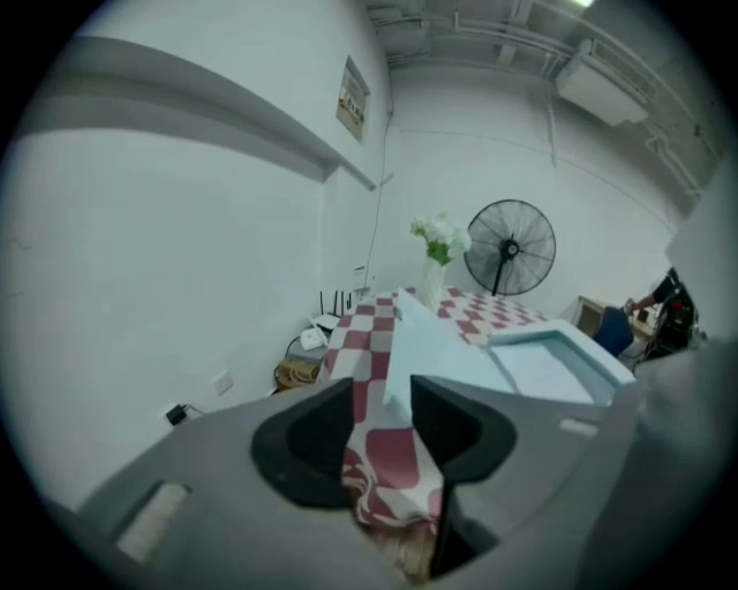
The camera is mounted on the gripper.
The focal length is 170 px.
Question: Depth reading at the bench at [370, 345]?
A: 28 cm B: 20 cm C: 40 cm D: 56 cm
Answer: C

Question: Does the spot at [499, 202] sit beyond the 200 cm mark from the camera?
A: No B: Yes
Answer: A

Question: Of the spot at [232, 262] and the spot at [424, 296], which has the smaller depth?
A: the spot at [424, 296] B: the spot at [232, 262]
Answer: A

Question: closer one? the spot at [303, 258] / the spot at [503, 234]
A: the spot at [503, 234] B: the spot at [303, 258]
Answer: B

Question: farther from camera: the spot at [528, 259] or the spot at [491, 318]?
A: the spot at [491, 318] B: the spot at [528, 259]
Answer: B

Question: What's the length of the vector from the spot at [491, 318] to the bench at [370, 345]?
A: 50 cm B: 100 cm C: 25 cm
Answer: A

